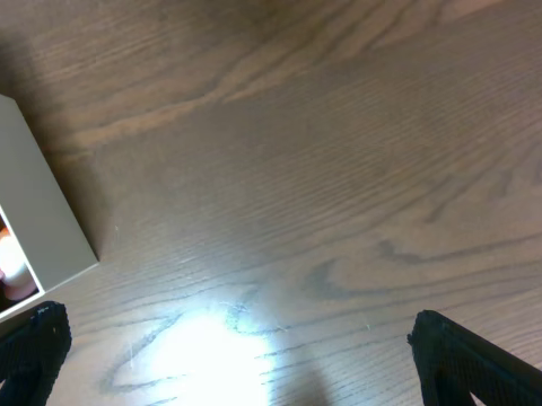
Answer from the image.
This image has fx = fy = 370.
**Question:** How far from the camera would you say pixel (408,320) is? Answer in millimetres. Roughly is fine.
**Answer:** 375 mm

**Question:** Say which is more distant from the camera: pixel (0,346) or pixel (478,64).
**Answer:** pixel (478,64)

**Question:** Quick one: depth of pixel (166,384)? Answer in millimetres. Roughly is fine.
**Answer:** 360 mm

**Question:** What's the camera depth reading for pixel (172,125)? Answer in millimetres. Roughly is fine.
**Answer:** 352 mm

**Question:** At what distance from the camera does pixel (373,104) appear? Answer in millimetres. Roughly is fine.
**Answer:** 366 mm

**Question:** Length of the straight line joining pixel (408,320) and pixel (172,125)? Answer in millimetres. Roughly is fine.
**Answer:** 302 mm

